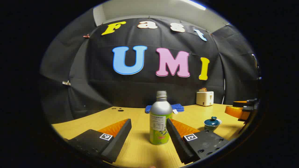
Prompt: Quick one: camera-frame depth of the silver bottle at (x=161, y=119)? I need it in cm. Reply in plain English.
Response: In this image, the depth of the silver bottle at (x=161, y=119) is roughly 18 centimetres.

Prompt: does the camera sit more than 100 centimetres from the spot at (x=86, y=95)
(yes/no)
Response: No.

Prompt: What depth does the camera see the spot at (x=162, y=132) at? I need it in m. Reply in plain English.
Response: The spot at (x=162, y=132) has a depth from the camera of 0.17 metres.

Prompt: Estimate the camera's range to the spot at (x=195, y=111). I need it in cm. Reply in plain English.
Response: Measured from the camera, the spot at (x=195, y=111) is 49 centimetres away.

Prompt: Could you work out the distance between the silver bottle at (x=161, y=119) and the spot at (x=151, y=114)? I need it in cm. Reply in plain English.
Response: The real-world distance between the silver bottle at (x=161, y=119) and the spot at (x=151, y=114) is approximately 3 centimetres.

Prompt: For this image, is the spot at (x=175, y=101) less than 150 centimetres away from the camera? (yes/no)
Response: Yes.

